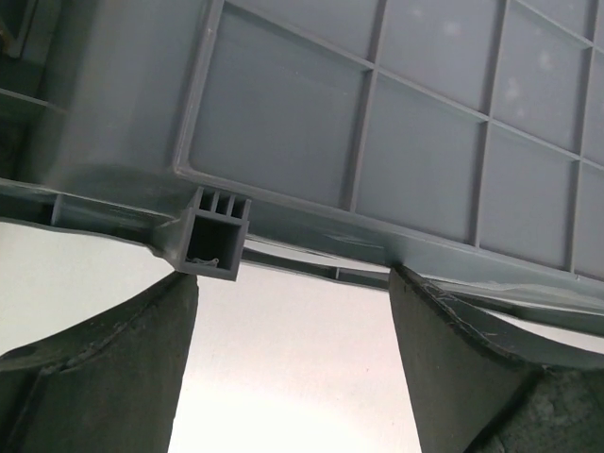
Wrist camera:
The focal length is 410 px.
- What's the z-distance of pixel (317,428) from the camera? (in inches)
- Roughly 11.6 in
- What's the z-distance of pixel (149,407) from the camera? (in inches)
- Roughly 4.0 in
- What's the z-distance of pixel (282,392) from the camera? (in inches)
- Roughly 11.2 in
